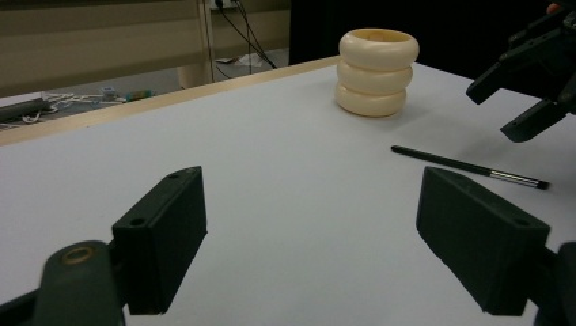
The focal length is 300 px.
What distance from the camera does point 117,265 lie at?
66 mm

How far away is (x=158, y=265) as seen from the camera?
0.221 ft

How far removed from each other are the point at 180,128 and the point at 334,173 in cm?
20.3

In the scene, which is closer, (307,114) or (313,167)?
(313,167)

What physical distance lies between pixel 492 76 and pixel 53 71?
1.760 meters

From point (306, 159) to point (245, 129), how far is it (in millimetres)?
97

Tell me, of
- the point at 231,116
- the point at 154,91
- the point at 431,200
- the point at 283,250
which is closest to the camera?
the point at 431,200

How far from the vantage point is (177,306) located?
18.4cm

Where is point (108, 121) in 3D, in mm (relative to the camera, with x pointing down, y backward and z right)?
(-58, -418, -255)

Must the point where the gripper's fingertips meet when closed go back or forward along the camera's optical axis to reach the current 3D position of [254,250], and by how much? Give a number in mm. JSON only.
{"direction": "forward", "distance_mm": 108}

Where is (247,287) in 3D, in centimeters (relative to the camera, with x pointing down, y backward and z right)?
(8.4, -19.6, -2.6)

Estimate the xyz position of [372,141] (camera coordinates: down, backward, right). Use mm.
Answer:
(-24, -354, 104)

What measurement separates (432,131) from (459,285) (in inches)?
9.04

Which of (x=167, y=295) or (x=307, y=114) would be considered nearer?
(x=167, y=295)

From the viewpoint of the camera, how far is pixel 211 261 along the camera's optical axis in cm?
21.2

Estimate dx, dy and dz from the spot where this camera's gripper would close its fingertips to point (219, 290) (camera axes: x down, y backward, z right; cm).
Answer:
(7.8, -8.1, -5.5)

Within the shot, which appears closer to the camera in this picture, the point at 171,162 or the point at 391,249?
the point at 391,249

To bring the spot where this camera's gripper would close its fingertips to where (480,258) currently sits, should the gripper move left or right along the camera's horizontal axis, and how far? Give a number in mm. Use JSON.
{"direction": "right", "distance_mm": 38}

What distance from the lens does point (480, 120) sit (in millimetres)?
408

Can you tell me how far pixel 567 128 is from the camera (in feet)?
1.297

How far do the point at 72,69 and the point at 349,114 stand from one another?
1.599 metres

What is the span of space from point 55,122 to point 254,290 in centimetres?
40.1

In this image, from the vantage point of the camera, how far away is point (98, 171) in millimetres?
293

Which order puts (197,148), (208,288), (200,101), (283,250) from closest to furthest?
(208,288) < (283,250) < (197,148) < (200,101)

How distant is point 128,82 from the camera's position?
2.006 metres

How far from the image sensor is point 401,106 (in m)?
0.408

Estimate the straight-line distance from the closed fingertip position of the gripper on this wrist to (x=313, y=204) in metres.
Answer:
0.155
